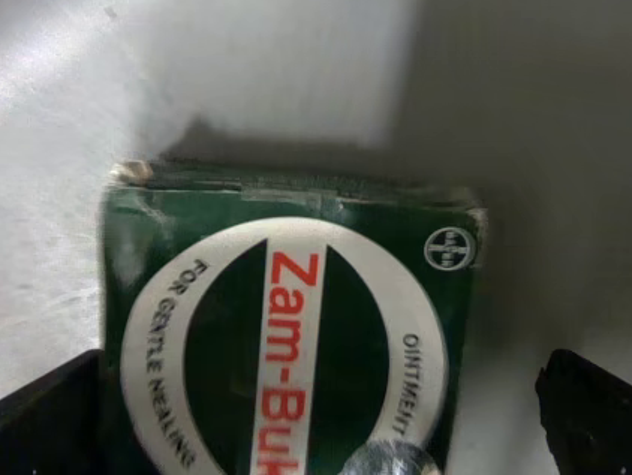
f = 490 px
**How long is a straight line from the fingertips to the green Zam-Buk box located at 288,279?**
2.8 cm

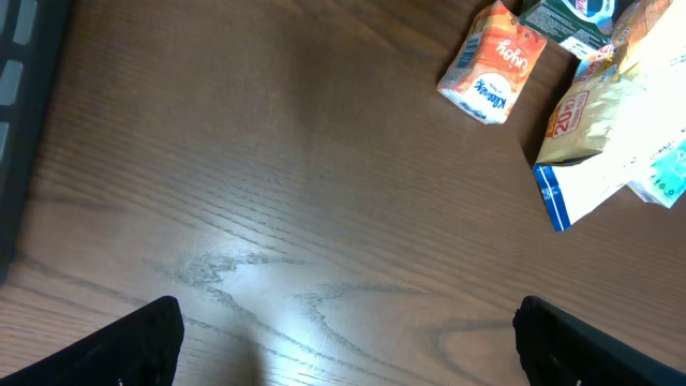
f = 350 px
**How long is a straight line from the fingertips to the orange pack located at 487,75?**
21.6 cm

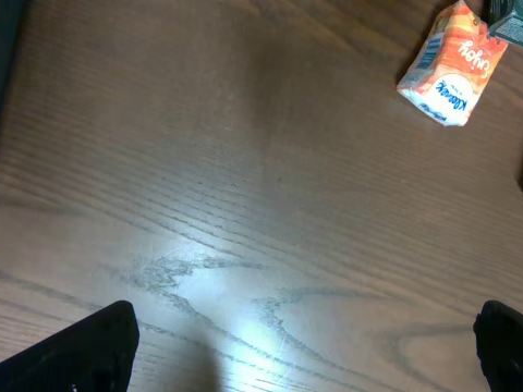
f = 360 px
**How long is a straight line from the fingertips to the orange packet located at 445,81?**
21.2 cm

